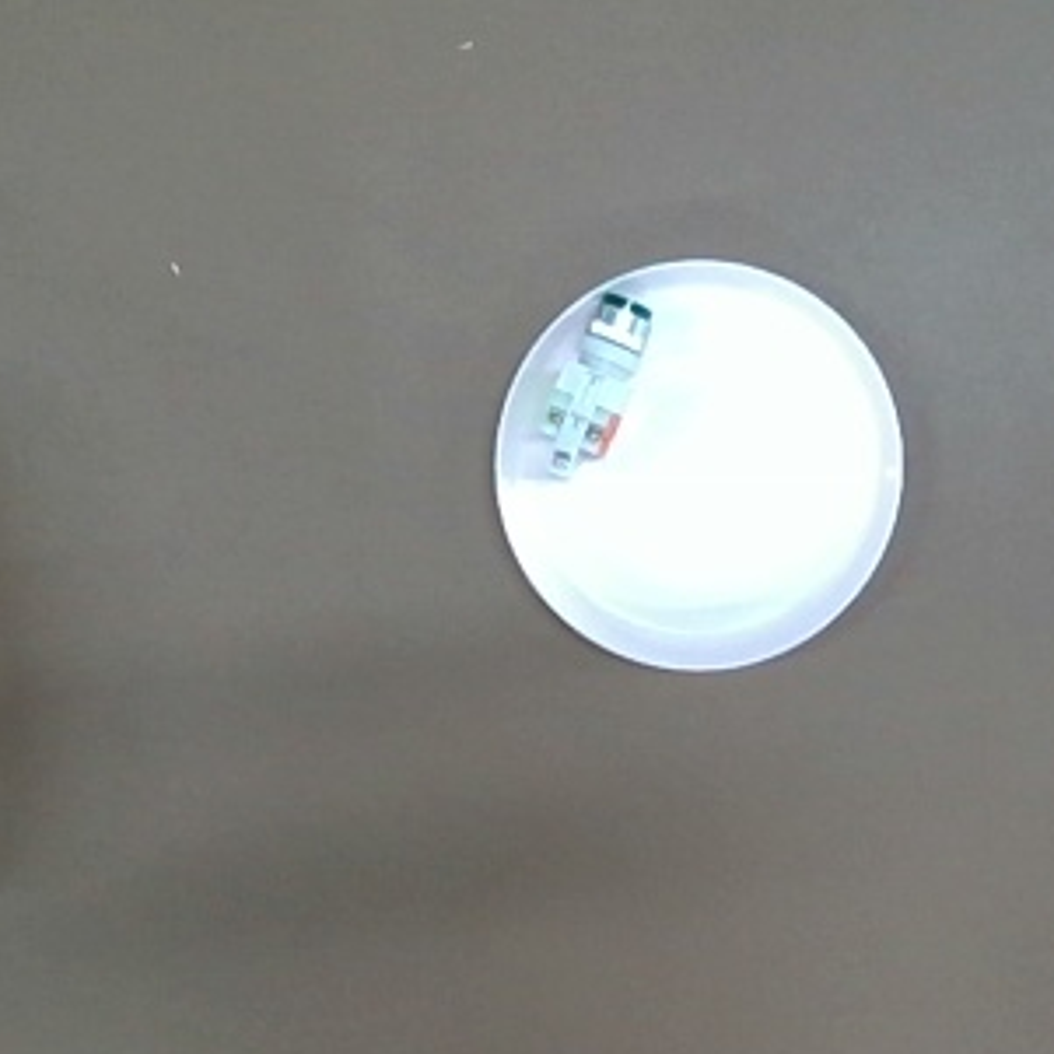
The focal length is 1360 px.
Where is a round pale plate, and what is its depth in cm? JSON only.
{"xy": [723, 534], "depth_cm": 63.0}
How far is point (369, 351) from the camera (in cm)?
62.4
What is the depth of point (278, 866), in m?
0.660
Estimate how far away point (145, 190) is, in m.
0.616
